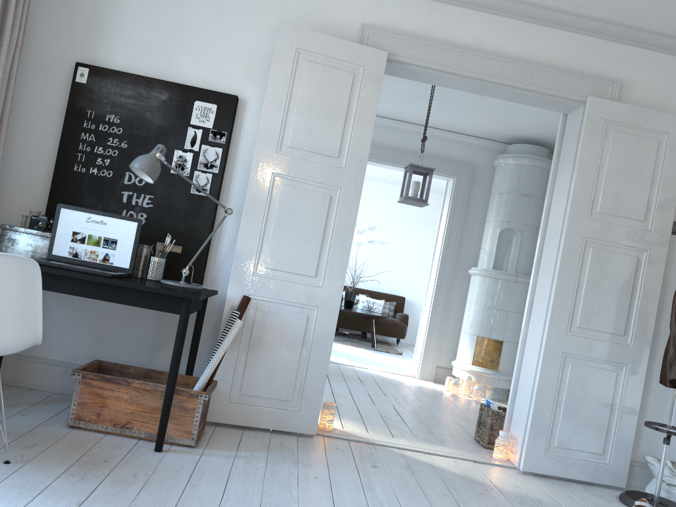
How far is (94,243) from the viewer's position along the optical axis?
3.08 metres

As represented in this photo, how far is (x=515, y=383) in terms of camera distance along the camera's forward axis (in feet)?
12.8

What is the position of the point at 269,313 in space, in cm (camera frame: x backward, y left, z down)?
(-339, 40, 28)

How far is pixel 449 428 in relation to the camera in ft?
14.5

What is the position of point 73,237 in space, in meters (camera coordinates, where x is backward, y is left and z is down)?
(-3.07, 1.39, -0.14)

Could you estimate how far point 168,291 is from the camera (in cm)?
272

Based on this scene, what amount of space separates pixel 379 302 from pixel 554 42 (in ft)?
22.2

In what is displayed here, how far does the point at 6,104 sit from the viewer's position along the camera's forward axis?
3.27 metres

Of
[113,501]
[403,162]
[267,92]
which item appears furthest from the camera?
[403,162]

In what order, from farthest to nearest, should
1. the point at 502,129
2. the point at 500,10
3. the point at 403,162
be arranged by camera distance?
the point at 403,162 → the point at 502,129 → the point at 500,10

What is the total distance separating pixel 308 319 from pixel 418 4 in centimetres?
205

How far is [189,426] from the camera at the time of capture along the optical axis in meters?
2.89

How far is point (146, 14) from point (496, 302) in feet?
14.0

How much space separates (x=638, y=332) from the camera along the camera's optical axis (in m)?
3.61

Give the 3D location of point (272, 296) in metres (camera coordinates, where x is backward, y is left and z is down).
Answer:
(-3.39, 0.38, 0.18)

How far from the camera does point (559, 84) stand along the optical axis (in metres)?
3.63

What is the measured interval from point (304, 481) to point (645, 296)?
2.38 metres

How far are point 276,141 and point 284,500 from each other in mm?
1932

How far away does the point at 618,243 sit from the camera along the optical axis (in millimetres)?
3599

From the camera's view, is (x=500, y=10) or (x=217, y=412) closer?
(x=217, y=412)

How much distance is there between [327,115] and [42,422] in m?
2.23

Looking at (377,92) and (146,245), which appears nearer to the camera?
(146,245)

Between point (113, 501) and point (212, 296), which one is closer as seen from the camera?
point (113, 501)
